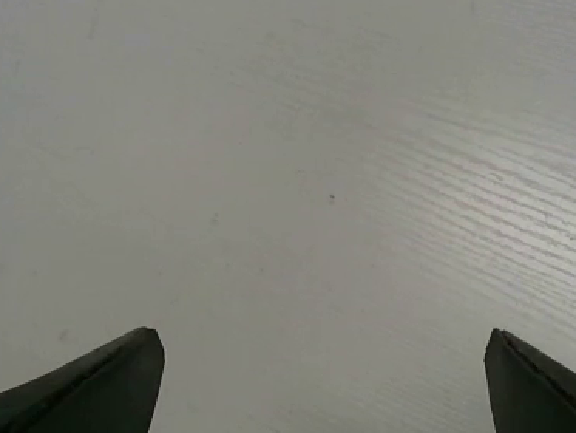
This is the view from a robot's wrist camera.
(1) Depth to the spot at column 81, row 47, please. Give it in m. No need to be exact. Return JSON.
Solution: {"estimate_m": 0.41}
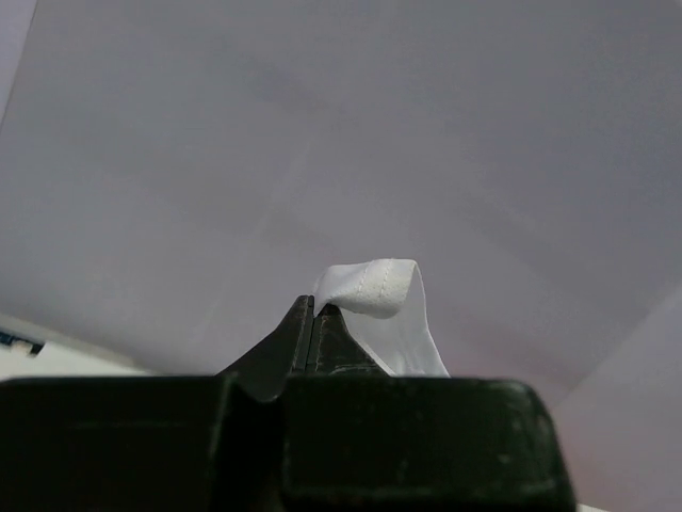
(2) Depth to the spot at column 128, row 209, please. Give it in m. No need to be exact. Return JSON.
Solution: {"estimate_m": 0.64}
